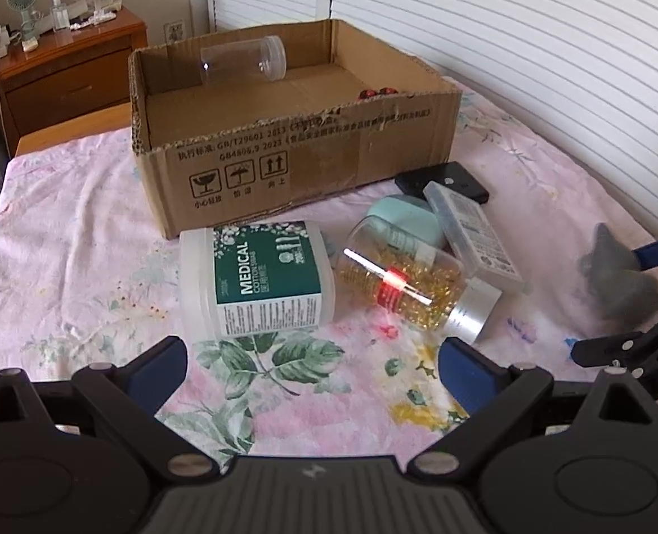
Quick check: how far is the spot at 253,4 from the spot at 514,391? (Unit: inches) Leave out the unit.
49.9
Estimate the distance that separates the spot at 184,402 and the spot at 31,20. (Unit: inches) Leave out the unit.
49.5
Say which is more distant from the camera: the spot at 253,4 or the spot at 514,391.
spot at 253,4
